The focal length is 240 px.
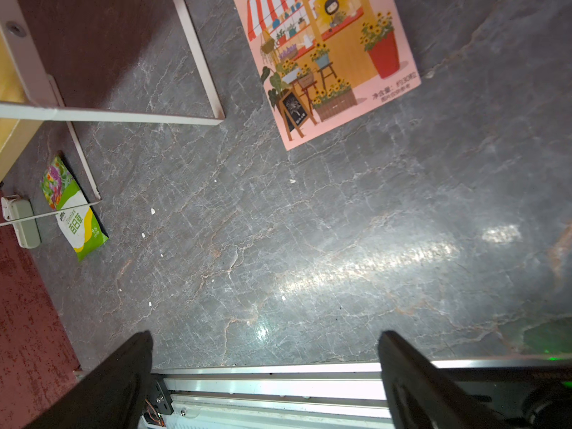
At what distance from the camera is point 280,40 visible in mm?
210

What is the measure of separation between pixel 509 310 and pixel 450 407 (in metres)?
0.180

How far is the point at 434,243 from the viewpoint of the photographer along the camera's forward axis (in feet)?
0.682

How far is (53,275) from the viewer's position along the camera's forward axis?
517mm

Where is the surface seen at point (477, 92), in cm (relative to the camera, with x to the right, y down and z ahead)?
(12.7, -7.7, 17.6)

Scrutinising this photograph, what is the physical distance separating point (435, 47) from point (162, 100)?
0.272 metres

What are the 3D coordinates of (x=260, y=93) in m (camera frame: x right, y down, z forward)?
(-0.026, -0.110, 0.230)

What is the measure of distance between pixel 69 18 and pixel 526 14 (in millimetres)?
494

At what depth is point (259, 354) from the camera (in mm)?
312

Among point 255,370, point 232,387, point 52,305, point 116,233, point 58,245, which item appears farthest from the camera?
point 52,305

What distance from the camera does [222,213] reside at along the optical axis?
28.2 centimetres

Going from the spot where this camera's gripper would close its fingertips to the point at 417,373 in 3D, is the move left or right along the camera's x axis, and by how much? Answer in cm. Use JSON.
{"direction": "right", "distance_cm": 5.0}

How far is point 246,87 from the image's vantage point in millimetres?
234

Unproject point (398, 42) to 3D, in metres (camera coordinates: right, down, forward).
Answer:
(0.080, -0.115, 0.180)

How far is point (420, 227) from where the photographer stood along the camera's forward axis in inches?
8.22

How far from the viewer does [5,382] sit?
495 millimetres

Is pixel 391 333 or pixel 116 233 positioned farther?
pixel 116 233

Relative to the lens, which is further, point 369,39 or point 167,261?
point 167,261

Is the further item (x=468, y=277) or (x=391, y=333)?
(x=468, y=277)

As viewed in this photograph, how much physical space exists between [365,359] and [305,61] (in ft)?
0.889

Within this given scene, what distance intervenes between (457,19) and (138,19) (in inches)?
12.34

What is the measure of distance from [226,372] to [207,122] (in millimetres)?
321

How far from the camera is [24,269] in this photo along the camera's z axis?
570 mm

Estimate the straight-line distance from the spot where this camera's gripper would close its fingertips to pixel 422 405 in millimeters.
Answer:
53

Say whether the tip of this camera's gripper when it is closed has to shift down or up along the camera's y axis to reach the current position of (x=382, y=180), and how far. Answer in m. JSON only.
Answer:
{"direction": "up", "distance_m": 0.076}

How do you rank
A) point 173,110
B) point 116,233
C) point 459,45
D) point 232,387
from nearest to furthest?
1. point 459,45
2. point 173,110
3. point 232,387
4. point 116,233

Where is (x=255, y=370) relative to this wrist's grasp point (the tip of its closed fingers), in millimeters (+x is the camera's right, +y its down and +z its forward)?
(-32, 145, 226)
